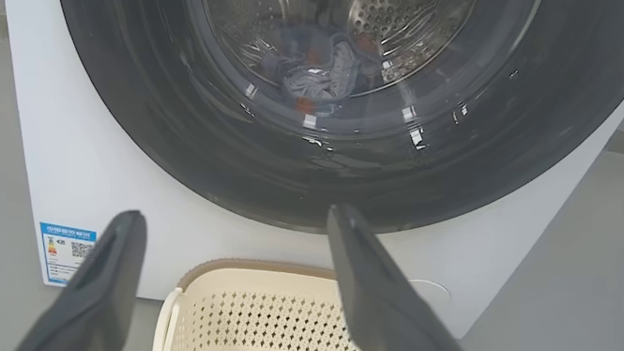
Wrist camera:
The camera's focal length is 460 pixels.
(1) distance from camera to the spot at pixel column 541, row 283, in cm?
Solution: 81.1
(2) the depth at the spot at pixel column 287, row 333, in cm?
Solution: 57.2
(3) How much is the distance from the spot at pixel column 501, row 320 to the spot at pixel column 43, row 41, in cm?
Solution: 69.5
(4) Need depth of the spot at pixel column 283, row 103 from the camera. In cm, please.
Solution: 44.4
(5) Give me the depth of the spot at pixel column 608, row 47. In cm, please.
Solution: 37.3
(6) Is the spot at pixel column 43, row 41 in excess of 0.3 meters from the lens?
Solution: Yes
